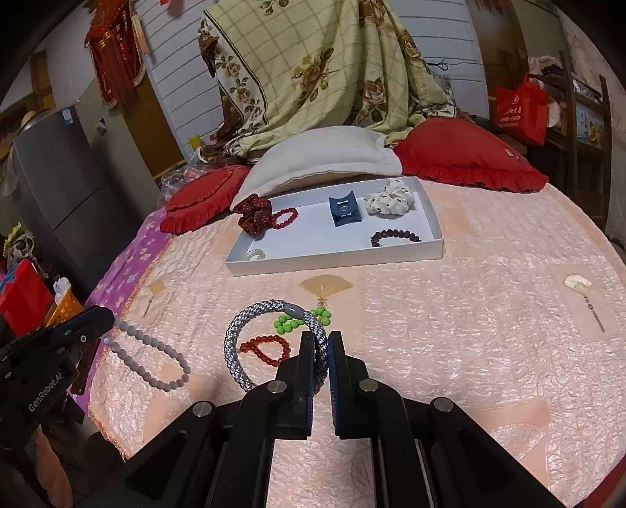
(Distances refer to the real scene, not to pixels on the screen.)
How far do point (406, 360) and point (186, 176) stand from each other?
1202 mm

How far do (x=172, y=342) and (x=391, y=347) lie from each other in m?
0.323

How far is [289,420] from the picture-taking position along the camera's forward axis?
0.069m

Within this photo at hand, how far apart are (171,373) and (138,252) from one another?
0.625 m

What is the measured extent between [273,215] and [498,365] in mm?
480

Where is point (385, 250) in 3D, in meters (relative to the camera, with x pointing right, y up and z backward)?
(0.093, 0.036, -0.307)

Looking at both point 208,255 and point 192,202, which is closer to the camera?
point 208,255

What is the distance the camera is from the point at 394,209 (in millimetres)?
373

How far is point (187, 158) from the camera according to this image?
1212 mm

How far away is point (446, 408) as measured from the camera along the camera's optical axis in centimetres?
6.2

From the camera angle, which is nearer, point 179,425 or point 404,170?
point 179,425

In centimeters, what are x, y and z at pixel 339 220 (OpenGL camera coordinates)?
(4.1, 9.8, -40.9)

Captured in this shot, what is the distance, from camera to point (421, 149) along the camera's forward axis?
0.481 meters

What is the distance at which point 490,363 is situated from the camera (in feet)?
0.605

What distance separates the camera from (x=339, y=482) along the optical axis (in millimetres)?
153

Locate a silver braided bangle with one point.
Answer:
(250, 340)

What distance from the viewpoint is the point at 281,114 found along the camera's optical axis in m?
0.887

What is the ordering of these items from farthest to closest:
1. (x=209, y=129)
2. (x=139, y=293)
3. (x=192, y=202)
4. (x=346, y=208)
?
(x=209, y=129) > (x=192, y=202) > (x=139, y=293) > (x=346, y=208)

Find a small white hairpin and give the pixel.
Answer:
(579, 283)
